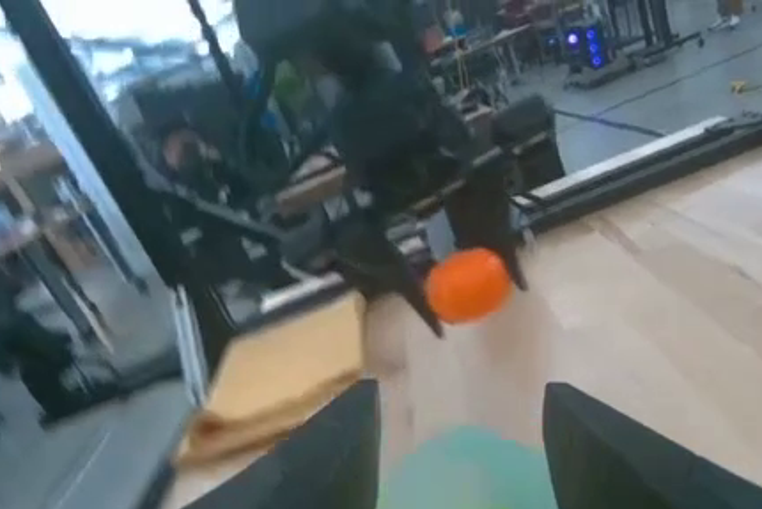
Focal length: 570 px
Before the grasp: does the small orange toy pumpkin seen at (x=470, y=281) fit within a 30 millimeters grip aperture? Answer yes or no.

No

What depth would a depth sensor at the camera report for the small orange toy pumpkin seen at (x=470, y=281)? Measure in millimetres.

338 millimeters

